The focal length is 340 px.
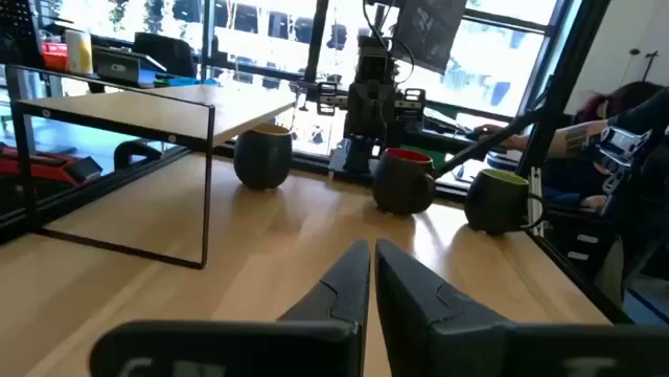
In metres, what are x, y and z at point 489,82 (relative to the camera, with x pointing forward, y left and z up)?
(3.357, -1.519, 1.094)

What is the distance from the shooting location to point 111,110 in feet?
1.187

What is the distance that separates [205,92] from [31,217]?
320mm

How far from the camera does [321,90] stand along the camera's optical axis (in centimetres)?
59.1

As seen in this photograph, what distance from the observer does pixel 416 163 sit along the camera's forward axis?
0.585m

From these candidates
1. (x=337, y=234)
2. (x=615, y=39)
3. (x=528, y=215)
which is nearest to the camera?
(x=337, y=234)

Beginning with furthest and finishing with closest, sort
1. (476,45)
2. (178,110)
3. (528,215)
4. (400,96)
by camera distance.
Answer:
1. (476,45)
2. (528,215)
3. (400,96)
4. (178,110)

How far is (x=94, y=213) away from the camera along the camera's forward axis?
1.464 ft

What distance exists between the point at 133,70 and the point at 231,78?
4.635 ft

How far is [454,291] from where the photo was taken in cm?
7.0

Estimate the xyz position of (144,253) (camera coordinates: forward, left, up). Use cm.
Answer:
(38.4, 22.0, -7.1)

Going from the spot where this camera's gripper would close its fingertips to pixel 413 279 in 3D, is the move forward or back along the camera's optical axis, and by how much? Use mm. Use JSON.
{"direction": "back", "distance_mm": 34}

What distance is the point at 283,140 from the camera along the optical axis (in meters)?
0.584

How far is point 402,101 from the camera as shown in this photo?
58.5cm

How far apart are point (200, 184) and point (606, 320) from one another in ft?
2.090

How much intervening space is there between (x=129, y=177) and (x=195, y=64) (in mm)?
3023

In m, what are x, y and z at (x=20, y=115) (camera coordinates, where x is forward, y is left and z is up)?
(0.338, 0.320, 0.077)

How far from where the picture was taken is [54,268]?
337 mm

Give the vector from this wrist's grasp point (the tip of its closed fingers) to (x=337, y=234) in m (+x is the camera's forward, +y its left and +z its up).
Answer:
(0.410, 0.011, -0.045)

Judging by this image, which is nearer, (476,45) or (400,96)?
(400,96)

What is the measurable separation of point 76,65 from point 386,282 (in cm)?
250.8

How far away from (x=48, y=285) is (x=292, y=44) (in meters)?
3.191

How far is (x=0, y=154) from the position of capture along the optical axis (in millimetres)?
1624

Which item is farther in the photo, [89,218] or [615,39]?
[615,39]

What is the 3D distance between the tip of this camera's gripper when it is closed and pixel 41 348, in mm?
294

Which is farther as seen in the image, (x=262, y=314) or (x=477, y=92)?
(x=477, y=92)

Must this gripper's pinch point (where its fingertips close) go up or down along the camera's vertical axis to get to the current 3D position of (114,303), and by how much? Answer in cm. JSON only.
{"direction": "down", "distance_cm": 8.3}
